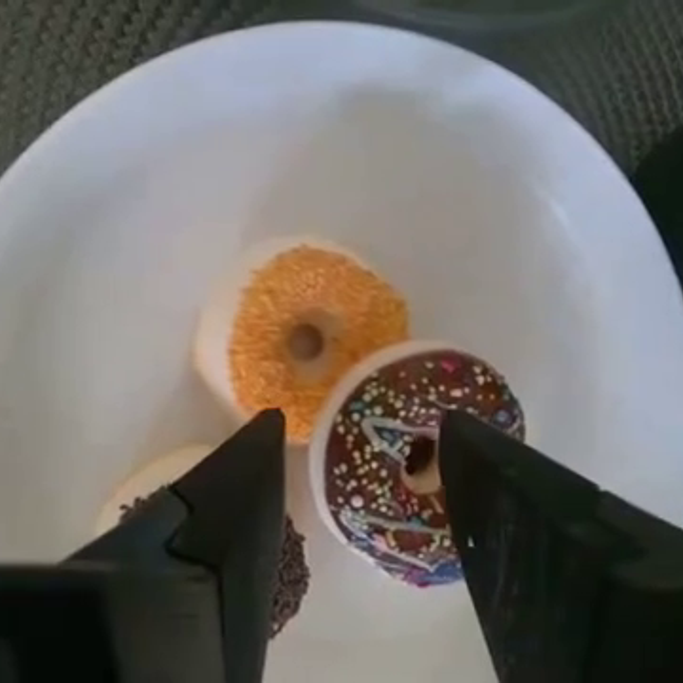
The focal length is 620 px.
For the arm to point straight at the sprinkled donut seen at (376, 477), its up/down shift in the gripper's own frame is 1.3 centimeters down.
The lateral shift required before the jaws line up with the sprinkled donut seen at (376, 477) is 0.6 centimeters to the right.
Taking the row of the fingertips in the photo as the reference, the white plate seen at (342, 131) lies above it.
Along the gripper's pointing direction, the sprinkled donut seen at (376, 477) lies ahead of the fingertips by 1.0 centimeters.
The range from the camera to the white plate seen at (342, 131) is 15.8 centimeters.
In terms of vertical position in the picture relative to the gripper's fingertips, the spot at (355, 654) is further down.
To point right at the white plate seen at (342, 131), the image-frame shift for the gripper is up.
